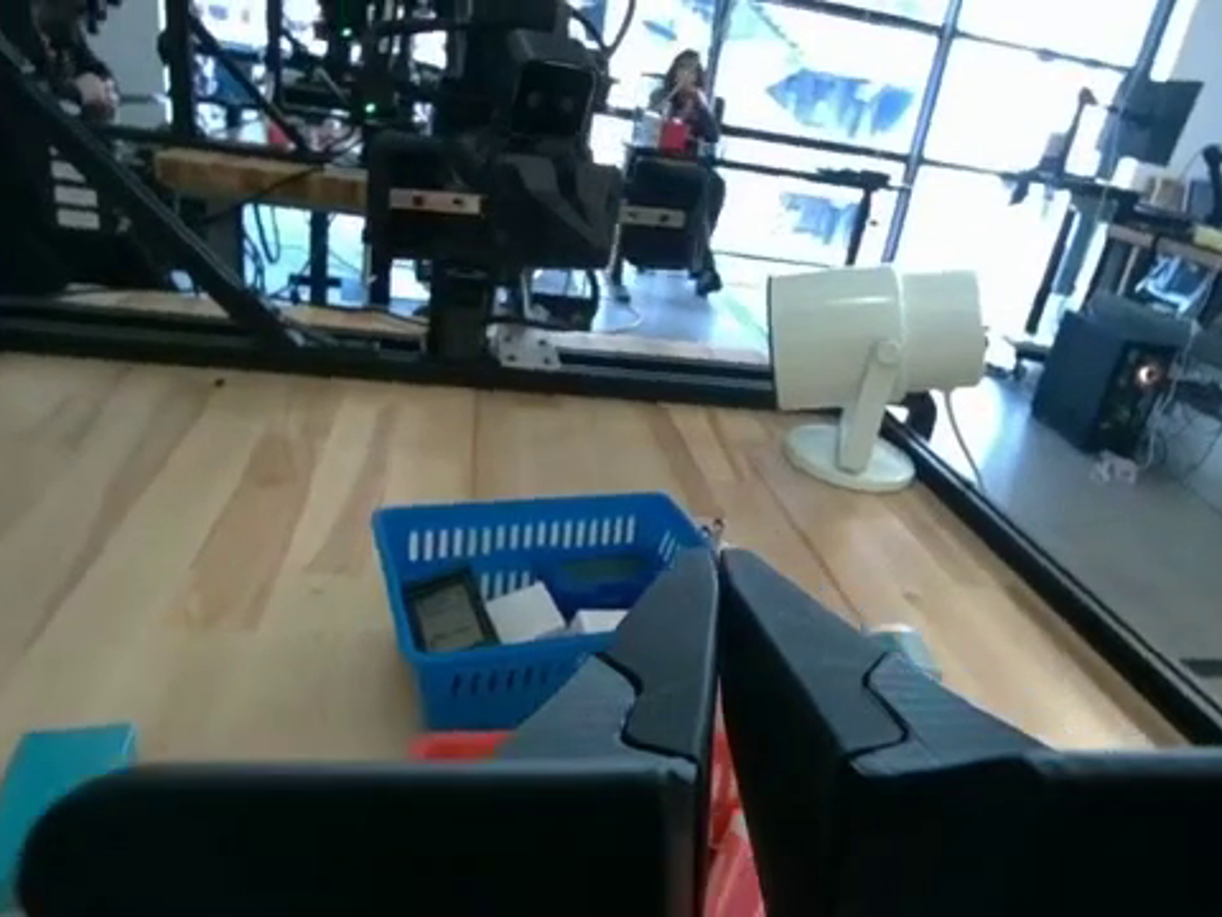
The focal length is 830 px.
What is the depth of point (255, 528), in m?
0.457
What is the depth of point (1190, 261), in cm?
336.3
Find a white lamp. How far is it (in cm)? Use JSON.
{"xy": [874, 327], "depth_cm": 58.8}
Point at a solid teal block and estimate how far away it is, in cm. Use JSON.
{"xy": [59, 755], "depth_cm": 28.6}
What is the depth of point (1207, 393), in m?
3.279
